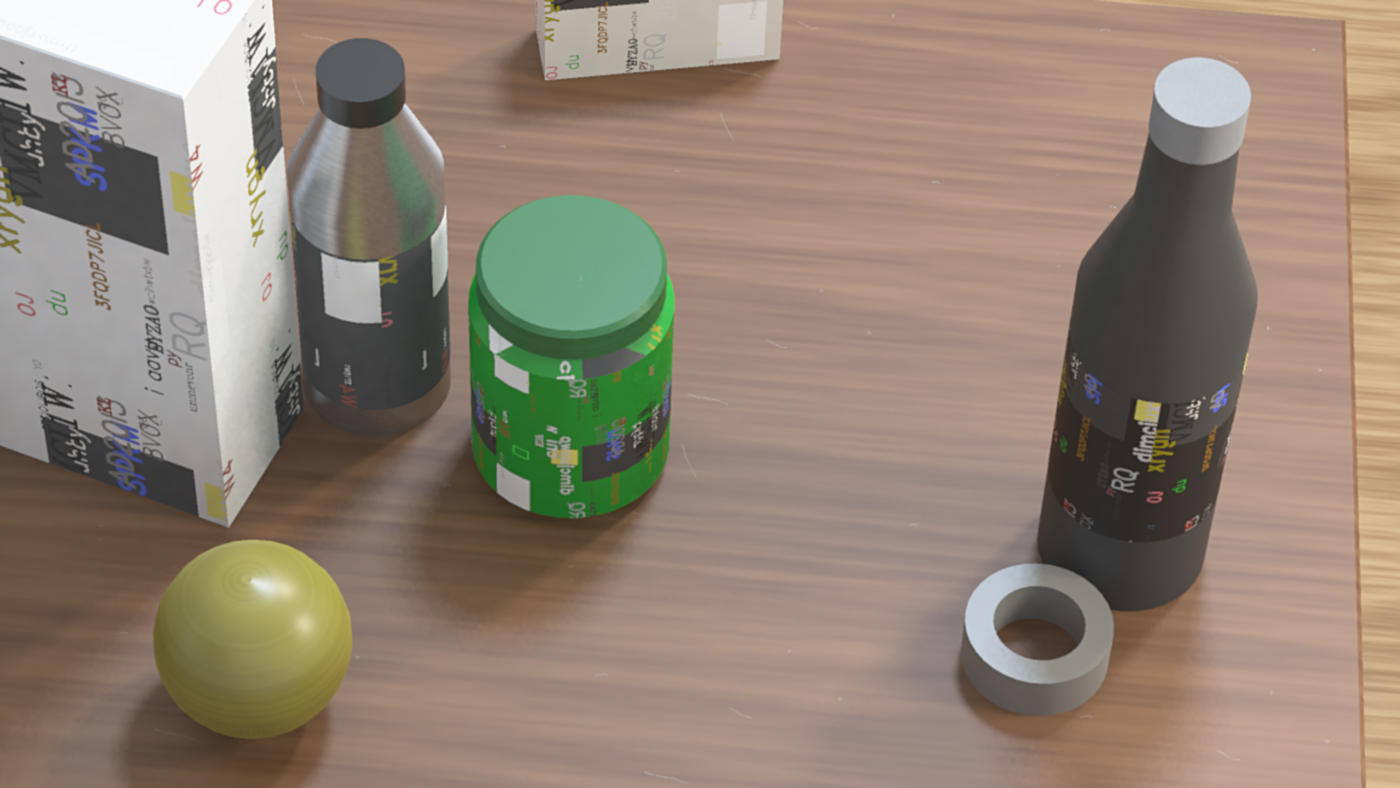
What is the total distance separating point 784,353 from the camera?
1453 millimetres

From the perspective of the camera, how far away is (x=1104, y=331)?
128.1 cm

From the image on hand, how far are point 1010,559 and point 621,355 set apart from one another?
0.541 feet

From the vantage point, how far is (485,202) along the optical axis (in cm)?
149.7

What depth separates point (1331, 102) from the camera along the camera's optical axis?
1.544 meters

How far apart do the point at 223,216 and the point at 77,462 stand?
15.4cm

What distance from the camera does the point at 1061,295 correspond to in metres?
1.475

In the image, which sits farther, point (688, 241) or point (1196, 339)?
point (688, 241)

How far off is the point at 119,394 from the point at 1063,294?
0.359 m

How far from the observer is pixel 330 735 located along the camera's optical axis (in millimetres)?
1338

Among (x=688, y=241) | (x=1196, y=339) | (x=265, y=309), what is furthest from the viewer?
(x=688, y=241)

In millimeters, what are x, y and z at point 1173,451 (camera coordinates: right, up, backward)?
(158, -19, -1313)

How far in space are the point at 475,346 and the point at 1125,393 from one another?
0.227 meters

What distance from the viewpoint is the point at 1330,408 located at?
56.84 inches

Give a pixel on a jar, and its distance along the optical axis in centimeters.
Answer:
[571, 356], 133.0 centimeters

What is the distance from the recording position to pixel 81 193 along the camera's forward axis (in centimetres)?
128.3

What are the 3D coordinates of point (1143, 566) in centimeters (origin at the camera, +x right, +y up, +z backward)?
(15.4, -6.0, -136.2)

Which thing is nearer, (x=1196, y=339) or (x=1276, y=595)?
(x=1196, y=339)
